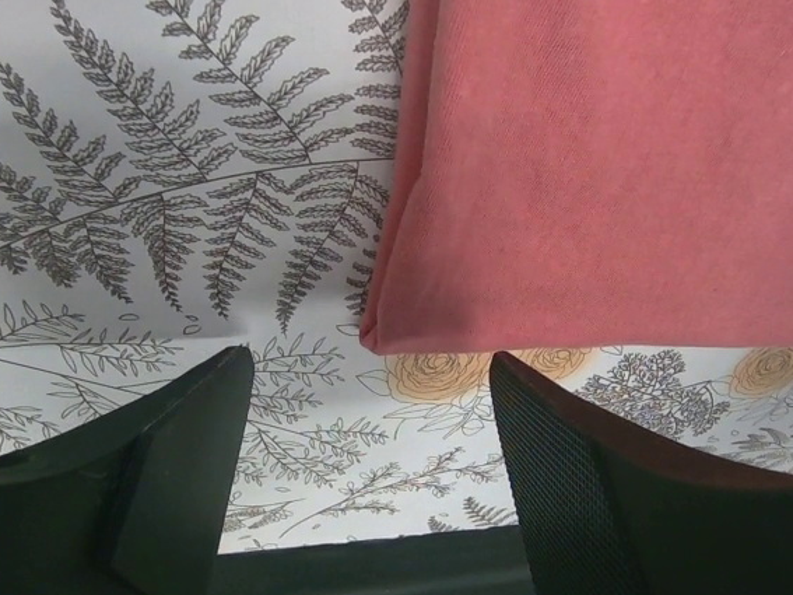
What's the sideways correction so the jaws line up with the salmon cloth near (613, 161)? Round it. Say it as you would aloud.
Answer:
Six centimetres right.
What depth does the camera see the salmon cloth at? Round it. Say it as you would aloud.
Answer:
Thirteen centimetres.
